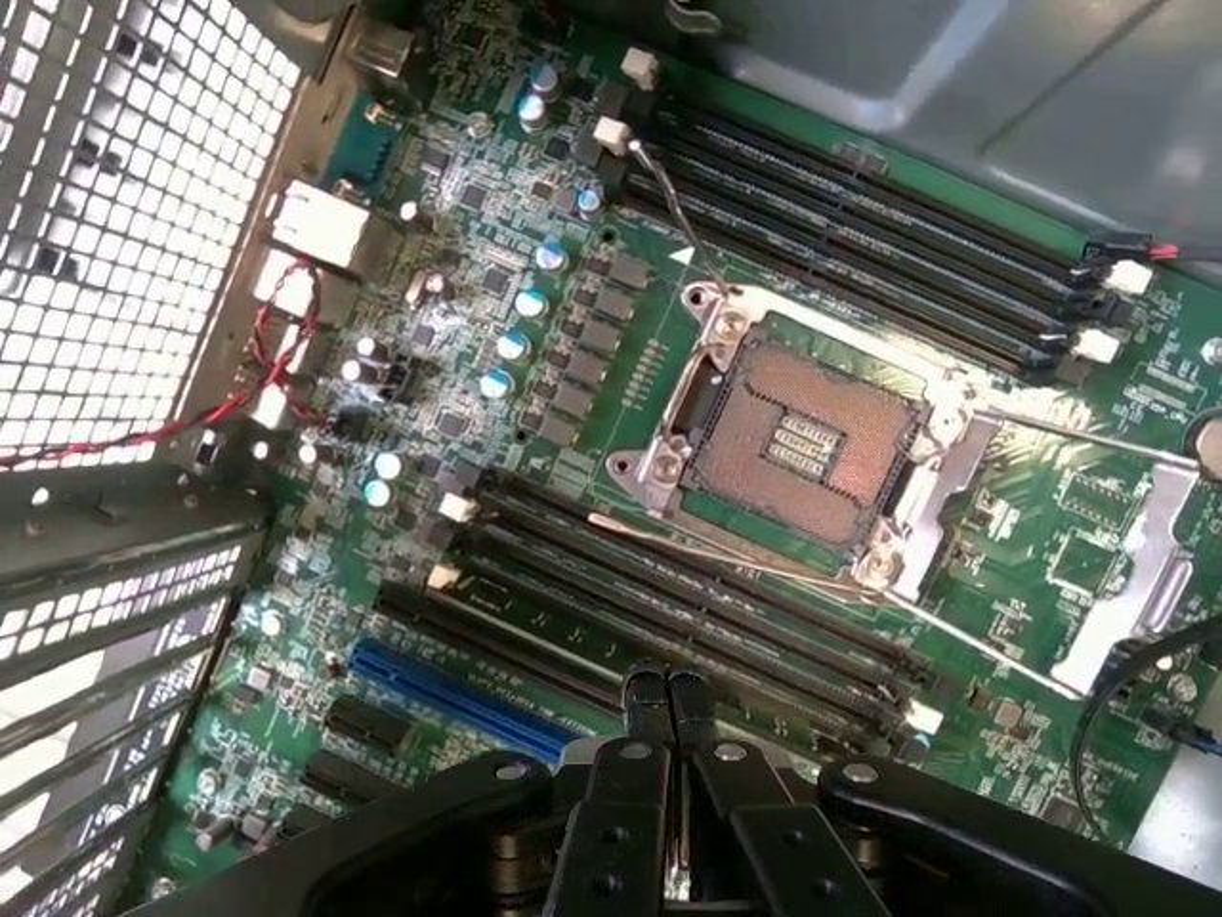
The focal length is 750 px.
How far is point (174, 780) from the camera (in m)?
0.25
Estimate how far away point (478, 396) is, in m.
0.23
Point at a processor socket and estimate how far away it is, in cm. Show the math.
Position in the image: (804, 444)
Edge pixels: (717, 407), (894, 483)
Size in the image = √((894 − 717)² + (483 − 407)²) = 193 px
Real size ≈ 5.8 cm
Distance = focal length × real size ÷ size in the image = 750 × 5.8 ÷ 193 = 22.5 cm
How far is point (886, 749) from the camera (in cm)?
22.3
